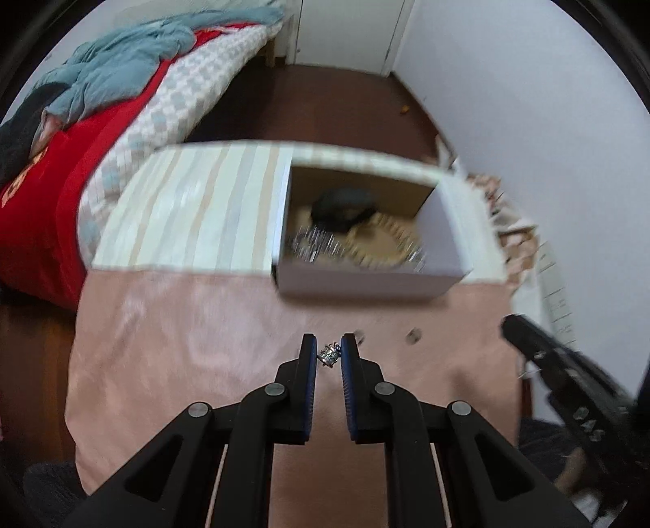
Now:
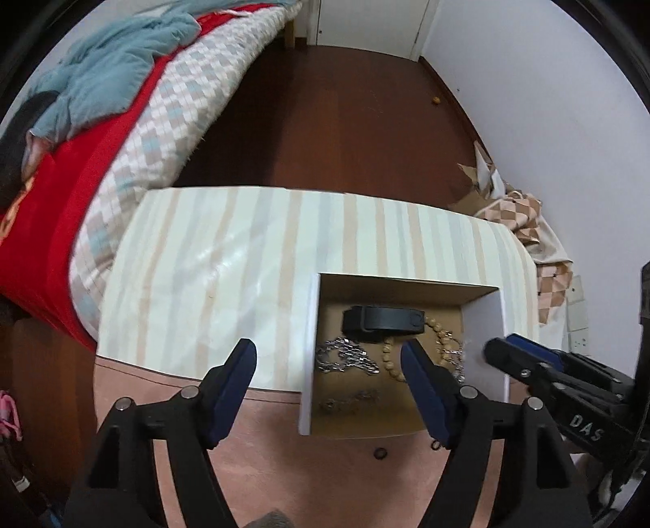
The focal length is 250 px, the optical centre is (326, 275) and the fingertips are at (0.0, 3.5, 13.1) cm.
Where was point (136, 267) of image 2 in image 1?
[142, 194]
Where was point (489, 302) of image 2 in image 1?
[433, 201]
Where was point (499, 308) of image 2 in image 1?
[441, 204]
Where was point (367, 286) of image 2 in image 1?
[329, 185]
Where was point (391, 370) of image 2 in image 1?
[354, 257]
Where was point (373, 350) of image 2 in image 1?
[337, 239]
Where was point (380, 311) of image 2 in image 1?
[339, 192]
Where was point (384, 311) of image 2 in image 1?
[342, 191]
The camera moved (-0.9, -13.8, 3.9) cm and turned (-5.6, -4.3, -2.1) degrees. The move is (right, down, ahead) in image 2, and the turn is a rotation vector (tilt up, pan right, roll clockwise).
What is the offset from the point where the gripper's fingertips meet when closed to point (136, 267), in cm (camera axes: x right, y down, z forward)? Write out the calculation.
In image 1: (142, 194)
Lens distortion: too large to triangulate
Depth: about 23.0 cm
Right of the camera: about -22.3 cm
Down from the camera: about -1.0 cm
From the fingertips = (right, down, depth) - fingertips = (-22.3, -1.0, 23.0) - (0.0, 3.5, 13.1) = (-22.3, -4.5, 9.9) cm
Would the fingertips close on that exact spot? no
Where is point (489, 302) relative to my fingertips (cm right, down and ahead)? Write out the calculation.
In image 1: (433, 201)
Lens distortion: too large to triangulate
Depth: about 20.2 cm
Right of the camera: about 15.7 cm
Down from the camera: about 2.6 cm
From the fingertips = (right, down, depth) - fingertips = (15.7, 2.6, 20.2) - (0.0, 3.5, 13.1) = (15.7, -0.9, 7.1) cm
Would the fingertips close on that exact spot? no
